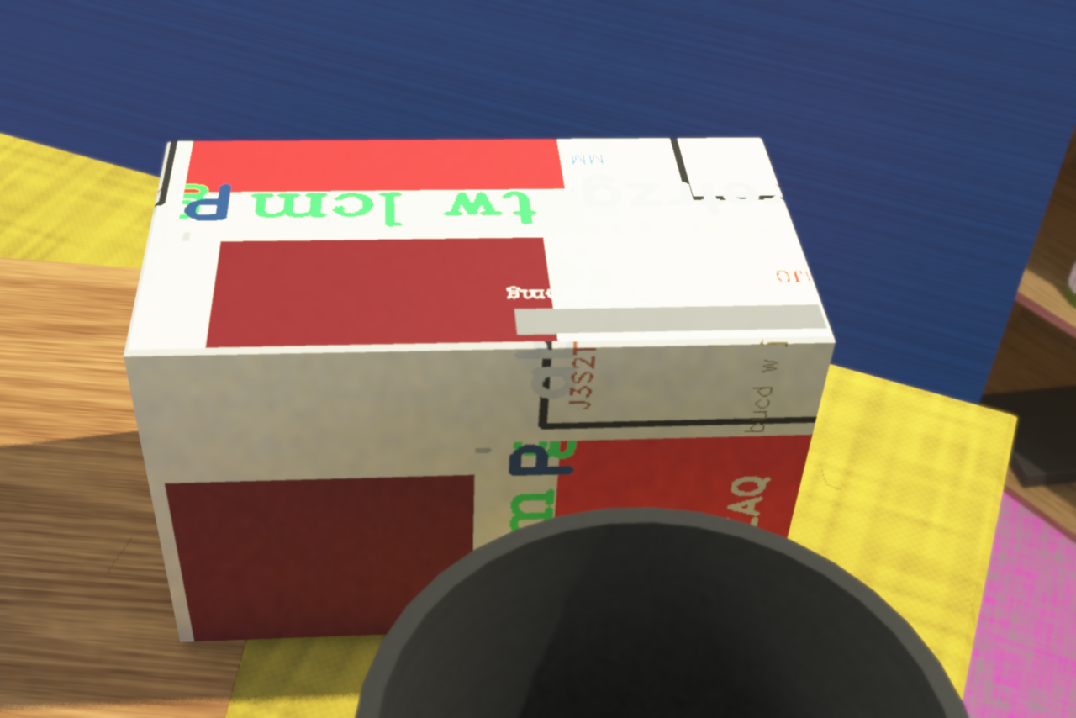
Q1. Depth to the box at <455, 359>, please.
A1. 244 mm

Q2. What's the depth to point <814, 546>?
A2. 318 mm

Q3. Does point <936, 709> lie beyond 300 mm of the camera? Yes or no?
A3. no

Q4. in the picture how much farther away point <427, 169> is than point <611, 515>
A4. 74 mm

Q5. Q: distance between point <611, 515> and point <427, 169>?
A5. 101 mm

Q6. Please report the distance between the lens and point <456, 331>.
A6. 245 mm

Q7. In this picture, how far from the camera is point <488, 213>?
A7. 271 mm

